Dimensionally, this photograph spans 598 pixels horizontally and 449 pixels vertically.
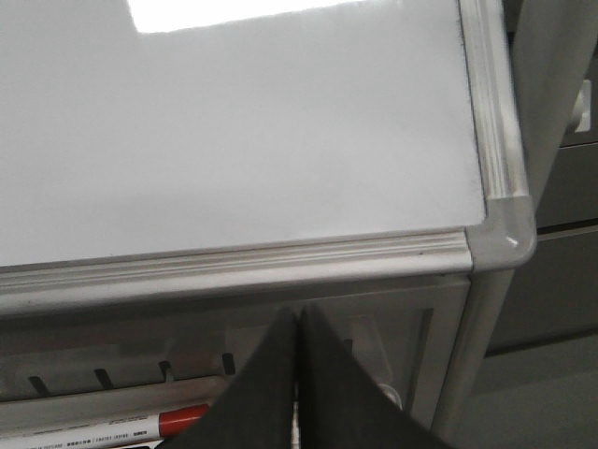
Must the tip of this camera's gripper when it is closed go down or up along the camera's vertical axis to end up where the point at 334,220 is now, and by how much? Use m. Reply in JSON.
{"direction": "up", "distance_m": 0.029}

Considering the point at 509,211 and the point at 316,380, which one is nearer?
the point at 316,380

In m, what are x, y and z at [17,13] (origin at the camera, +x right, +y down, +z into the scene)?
(-0.125, -0.088, 0.202)

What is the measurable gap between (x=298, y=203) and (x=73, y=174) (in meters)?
0.10

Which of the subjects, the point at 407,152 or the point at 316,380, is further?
the point at 407,152

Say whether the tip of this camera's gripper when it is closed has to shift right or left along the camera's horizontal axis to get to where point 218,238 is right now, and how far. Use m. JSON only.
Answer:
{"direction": "left", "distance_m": 0.037}

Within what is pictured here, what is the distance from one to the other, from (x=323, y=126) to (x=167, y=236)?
0.08 m

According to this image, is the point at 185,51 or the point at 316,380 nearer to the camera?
the point at 316,380

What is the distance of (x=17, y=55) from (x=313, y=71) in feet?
0.42

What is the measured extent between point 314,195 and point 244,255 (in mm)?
40

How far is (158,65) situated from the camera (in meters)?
0.20

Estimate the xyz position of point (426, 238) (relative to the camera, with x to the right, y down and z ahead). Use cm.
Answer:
(5.5, 1.1, 20.2)

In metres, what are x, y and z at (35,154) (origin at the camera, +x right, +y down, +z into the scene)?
(-0.114, -0.026, 0.197)

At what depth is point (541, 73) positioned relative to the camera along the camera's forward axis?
0.654 feet

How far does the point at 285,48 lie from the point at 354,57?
0.104 feet

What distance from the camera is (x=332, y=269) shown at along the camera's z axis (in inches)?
7.72

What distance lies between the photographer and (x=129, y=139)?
0.656ft

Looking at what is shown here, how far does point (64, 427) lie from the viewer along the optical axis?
0.29m

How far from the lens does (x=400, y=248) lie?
20.0cm

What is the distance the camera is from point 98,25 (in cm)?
20.4

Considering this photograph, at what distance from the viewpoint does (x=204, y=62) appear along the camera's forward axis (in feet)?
0.67

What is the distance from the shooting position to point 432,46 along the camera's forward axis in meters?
0.21

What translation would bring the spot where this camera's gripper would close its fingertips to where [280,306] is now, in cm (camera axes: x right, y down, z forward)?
(-1.3, 1.8, 13.0)

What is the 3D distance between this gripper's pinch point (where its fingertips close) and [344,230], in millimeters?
90

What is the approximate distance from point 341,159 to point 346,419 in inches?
5.83
